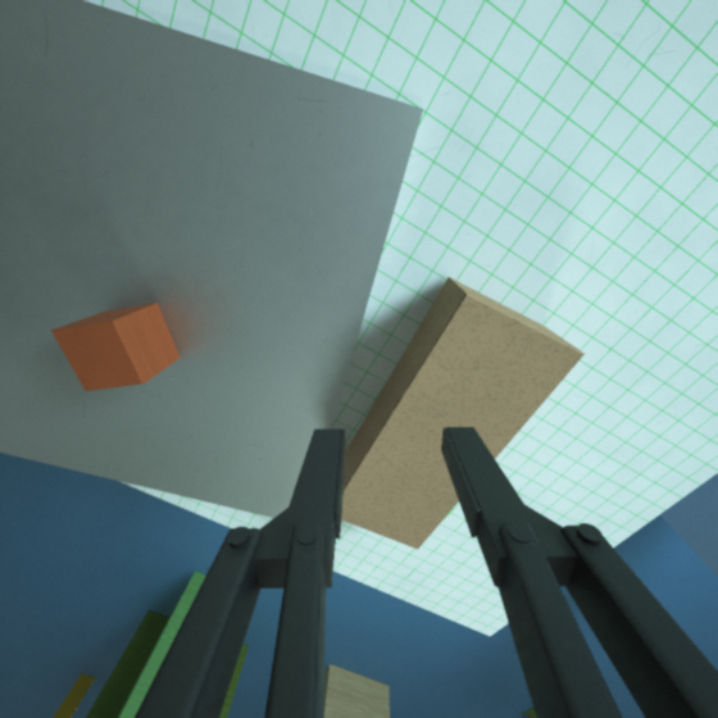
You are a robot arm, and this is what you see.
Q: I need to know: is the point at 181,280 nearer the camera than the point at 240,57 is? Write 1 for yes and 0 for no.
A: 0
Q: Find which of the point at 10,480 and the box at 439,389 lies farther from the camera. Answer in a sentence.
A: Of the point at 10,480 and the box at 439,389, the one farther from the camera is the point at 10,480.
Q: Checking: how far is the cube at 118,346 from my camera right now? Roughly is fine. Answer in a sentence.
A: The scene depth at the cube at 118,346 is 7 inches.
